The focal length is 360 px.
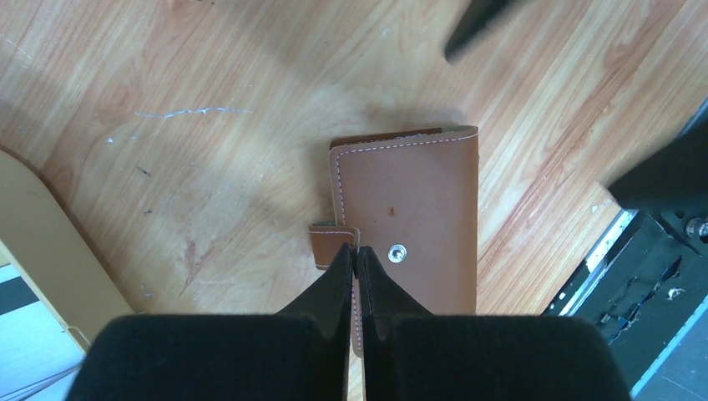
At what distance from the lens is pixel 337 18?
0.517 feet

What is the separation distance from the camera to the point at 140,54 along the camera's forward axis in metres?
0.14

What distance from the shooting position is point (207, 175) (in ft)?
0.53

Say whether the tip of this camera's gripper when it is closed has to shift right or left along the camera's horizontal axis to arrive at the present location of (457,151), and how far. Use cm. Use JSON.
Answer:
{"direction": "right", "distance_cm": 4.6}

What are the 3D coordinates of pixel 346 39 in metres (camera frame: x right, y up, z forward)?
(-0.006, 0.074, 0.161)

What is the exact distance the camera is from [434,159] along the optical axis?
0.541 ft

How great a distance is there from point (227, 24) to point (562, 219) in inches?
8.23

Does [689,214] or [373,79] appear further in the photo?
[689,214]

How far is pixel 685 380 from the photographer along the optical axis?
292mm

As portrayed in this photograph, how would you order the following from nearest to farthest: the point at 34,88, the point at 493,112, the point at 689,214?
the point at 34,88
the point at 493,112
the point at 689,214

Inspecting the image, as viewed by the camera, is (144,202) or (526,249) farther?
(526,249)

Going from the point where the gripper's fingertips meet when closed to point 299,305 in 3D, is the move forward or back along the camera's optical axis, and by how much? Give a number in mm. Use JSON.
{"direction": "back", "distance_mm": 66}

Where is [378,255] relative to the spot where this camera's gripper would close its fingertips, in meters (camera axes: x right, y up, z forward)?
(0.009, -0.006, 0.021)

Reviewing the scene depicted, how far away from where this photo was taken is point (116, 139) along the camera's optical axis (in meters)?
0.15

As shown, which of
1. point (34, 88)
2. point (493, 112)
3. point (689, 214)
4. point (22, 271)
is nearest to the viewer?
point (22, 271)

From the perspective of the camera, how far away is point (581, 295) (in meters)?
0.24

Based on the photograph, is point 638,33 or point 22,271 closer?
point 22,271

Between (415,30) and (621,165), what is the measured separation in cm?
15.5

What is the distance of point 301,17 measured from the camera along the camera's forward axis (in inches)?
6.08

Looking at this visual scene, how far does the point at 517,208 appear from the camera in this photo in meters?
0.21

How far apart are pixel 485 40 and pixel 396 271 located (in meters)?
0.12

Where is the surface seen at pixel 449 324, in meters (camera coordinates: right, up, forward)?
(0.008, -0.011, 0.033)

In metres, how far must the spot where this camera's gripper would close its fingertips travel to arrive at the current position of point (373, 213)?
0.02

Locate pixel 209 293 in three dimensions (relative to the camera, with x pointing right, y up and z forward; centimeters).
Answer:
(-7.5, -4.4, 17.8)

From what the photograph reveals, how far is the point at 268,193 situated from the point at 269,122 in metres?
0.03

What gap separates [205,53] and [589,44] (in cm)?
19.3

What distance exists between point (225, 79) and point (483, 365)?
0.511ft
